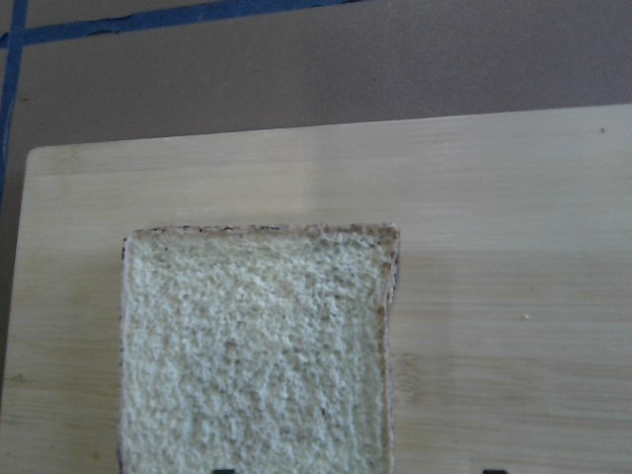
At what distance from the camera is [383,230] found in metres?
0.171

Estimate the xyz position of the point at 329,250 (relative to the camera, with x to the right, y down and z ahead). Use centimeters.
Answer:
(0.5, 0.6, 17.3)

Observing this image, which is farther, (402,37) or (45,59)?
(45,59)

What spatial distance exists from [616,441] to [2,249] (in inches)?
11.19

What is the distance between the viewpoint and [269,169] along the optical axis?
199 millimetres

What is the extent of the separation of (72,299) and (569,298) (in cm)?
20.7

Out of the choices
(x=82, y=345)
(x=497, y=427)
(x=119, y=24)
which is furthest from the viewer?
(x=119, y=24)

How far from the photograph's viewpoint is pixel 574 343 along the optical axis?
160 mm

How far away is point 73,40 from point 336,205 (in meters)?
0.181

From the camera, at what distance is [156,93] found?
230 millimetres

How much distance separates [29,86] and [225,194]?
5.65 inches

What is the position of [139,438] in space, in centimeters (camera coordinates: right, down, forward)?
(-6.8, 7.7, 17.3)

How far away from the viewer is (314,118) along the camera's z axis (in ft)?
0.684

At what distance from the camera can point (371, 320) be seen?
0.533ft

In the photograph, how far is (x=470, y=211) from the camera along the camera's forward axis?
6.92 inches

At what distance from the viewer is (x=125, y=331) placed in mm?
181

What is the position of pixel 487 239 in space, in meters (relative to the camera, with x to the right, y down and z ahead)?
(0.064, 0.001, 0.172)

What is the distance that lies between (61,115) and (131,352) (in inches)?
5.58

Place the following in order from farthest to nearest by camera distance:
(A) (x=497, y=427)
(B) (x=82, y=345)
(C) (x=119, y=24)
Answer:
(C) (x=119, y=24)
(B) (x=82, y=345)
(A) (x=497, y=427)

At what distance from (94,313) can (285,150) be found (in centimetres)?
11.3

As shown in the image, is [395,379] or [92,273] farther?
[92,273]

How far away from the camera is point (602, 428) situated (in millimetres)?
153
